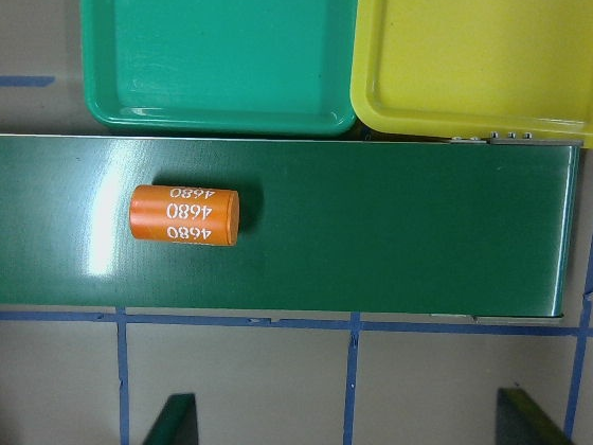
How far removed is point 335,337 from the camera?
513 mm

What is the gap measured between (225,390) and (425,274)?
25.3cm

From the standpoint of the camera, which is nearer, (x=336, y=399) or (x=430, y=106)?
(x=430, y=106)

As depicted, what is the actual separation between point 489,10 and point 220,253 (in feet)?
1.085

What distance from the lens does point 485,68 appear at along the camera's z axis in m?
0.459

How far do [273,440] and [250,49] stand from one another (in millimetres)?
407

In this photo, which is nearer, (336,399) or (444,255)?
(444,255)

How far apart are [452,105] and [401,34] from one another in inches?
3.22

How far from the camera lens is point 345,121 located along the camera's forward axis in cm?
44.9

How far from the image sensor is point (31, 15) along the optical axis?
0.467 meters

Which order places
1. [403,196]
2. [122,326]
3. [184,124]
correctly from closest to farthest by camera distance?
[403,196] < [184,124] < [122,326]

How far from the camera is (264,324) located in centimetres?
51.2

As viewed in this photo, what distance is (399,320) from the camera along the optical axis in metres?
0.506

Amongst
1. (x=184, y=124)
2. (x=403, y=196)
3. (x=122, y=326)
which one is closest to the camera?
(x=403, y=196)

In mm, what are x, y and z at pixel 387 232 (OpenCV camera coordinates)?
(78, 9, 421)

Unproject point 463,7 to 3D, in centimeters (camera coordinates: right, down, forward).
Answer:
(15.3, -19.7, 45.0)

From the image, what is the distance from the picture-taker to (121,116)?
0.462m

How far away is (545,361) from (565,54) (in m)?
0.308

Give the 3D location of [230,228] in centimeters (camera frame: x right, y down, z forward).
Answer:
(-5.3, 0.5, 39.6)

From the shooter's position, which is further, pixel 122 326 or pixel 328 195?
pixel 122 326

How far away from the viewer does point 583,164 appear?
0.472 meters

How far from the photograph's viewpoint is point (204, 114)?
465 millimetres

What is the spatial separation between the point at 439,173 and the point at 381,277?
0.101m
